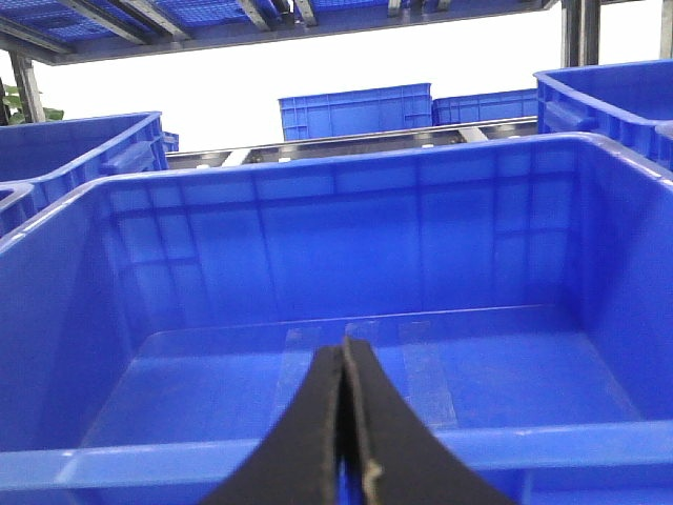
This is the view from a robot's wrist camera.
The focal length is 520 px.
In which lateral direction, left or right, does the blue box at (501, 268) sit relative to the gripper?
Right
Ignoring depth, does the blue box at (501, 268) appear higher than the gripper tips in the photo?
Yes
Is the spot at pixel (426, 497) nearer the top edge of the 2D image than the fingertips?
No
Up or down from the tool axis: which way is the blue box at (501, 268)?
Down
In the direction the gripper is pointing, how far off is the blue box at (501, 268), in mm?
332 millimetres
